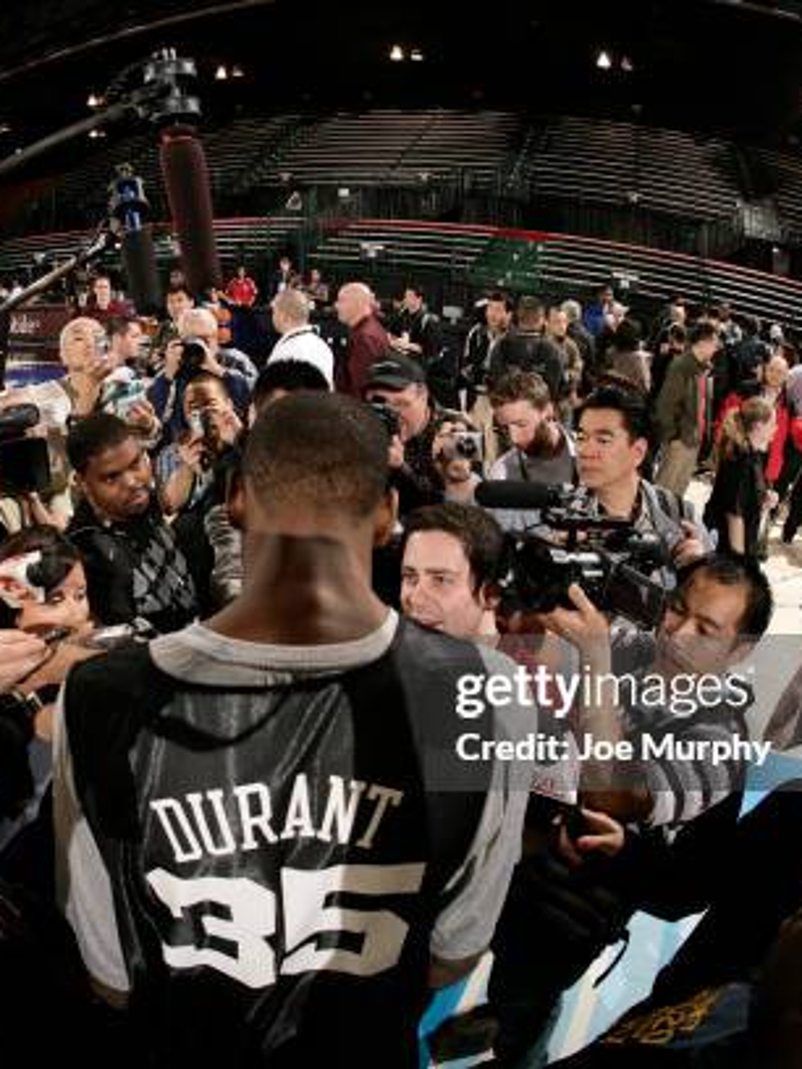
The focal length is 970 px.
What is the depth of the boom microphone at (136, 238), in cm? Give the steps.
Opposite edges: (122, 164), (147, 315)
True size parallel to the image plane ≈ 34.2 cm
Apparent size = √((147 - 122)² + (315 - 164)²) = 153 px
Depth = focal length × true size / apparent size = 970 × 34.2 / 153 = 216.8 cm
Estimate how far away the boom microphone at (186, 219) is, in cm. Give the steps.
Opposite edges: (178, 125), (206, 292)
True size parallel to the image plane ≈ 36.4 cm
Apparent size = √((206 - 178)² + (292 - 125)²) = 169 px
Depth = focal length × true size / apparent size = 970 × 36.4 / 169 = 208.9 cm
